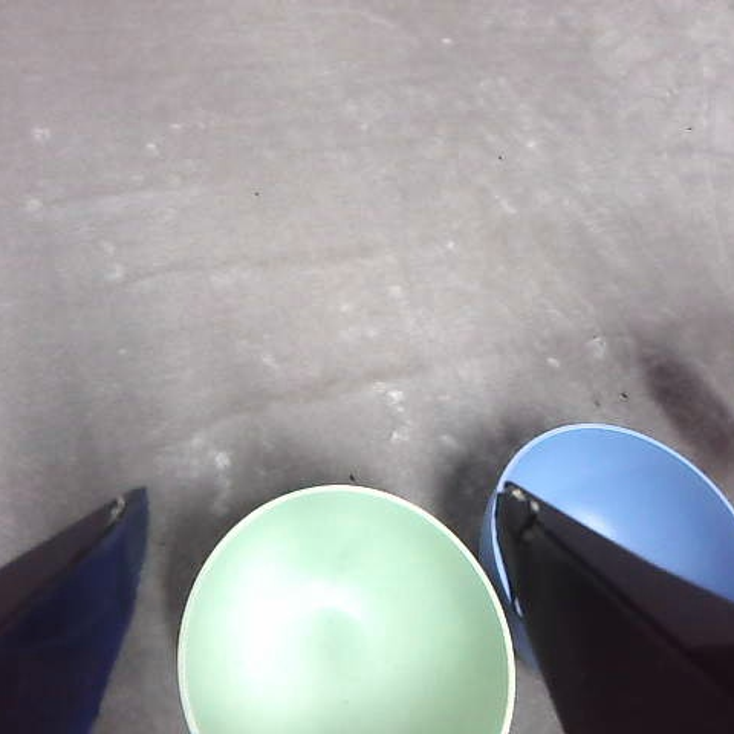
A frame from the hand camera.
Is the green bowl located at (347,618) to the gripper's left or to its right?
right
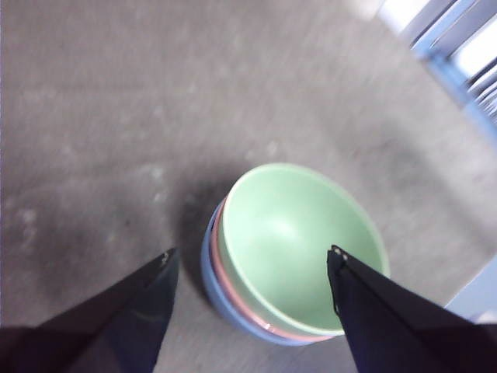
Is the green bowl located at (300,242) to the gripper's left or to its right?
right
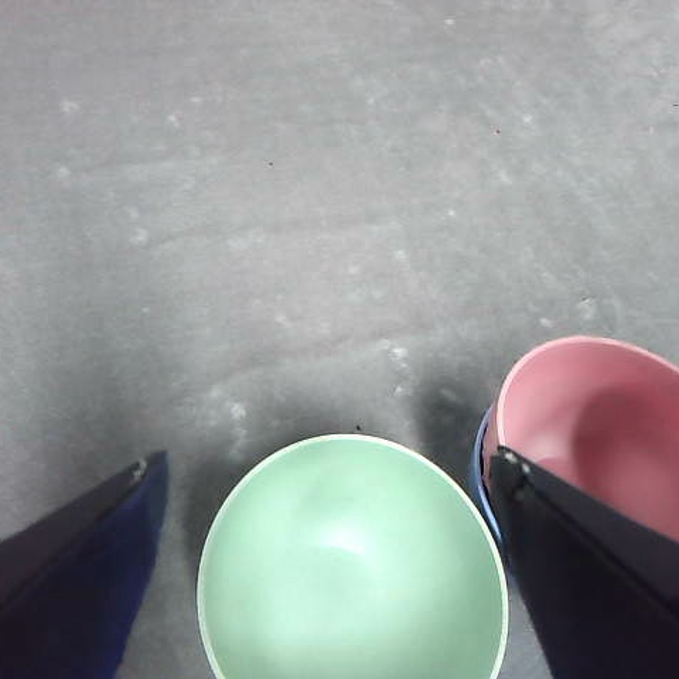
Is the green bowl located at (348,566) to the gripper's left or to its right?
right
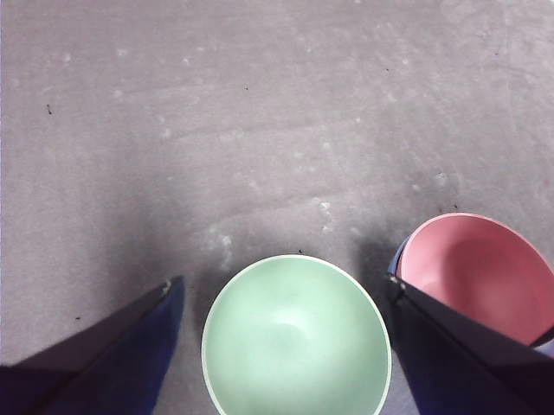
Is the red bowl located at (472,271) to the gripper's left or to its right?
right
